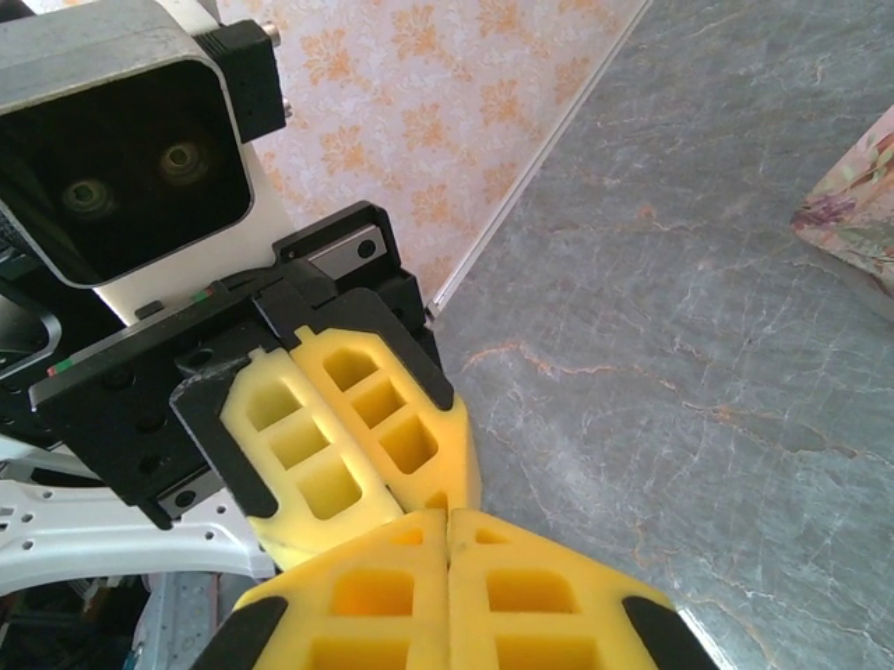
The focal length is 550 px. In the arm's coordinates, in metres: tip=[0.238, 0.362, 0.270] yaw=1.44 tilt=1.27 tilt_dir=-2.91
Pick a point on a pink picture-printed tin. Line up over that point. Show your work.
Pink picture-printed tin: at (859, 200)
Going straight down, the gripper lands: right of the image
Error right in the image ≈ 0.071 m (as if seen from straight overhead; perspective puts the point's pixel left of the landing spot)
Error up in the image ≈ 0.150 m
Image right, in the arm's axes = (cos(yaw), sin(yaw)) = (cos(1.44), sin(1.44)) = (0.130, 0.991)
Image up, in the arm's axes = (-sin(yaw), cos(yaw)) = (-0.991, 0.130)
Move = error right · image right + error up · image up = 0.071 · (0.130, 0.991) + 0.150 · (-0.991, 0.130) = (-0.139, 0.090) m
Goal = tip + move = (0.238, 0.362) + (-0.139, 0.090) = (0.099, 0.452) m
Distance to move = √((-0.139)² + 0.090²) = 0.166 m
Lined up before the move (within 0.02 m)? 0.166 ≥ 0.02, so no
